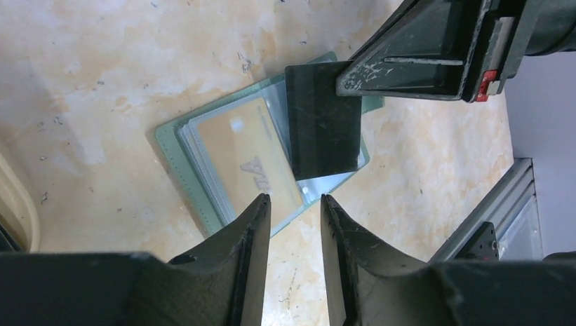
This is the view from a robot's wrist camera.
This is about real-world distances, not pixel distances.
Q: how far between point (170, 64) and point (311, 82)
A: The estimated distance from point (311, 82) to point (170, 64) is 8.9 centimeters.
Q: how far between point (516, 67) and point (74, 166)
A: The estimated distance from point (74, 166) to point (516, 67) is 25.3 centimeters.
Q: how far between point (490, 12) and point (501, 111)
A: The estimated distance from point (501, 111) to point (490, 12) is 38.8 centimeters.
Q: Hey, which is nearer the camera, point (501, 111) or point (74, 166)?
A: Of point (74, 166) and point (501, 111), the one nearer the lens is point (74, 166).
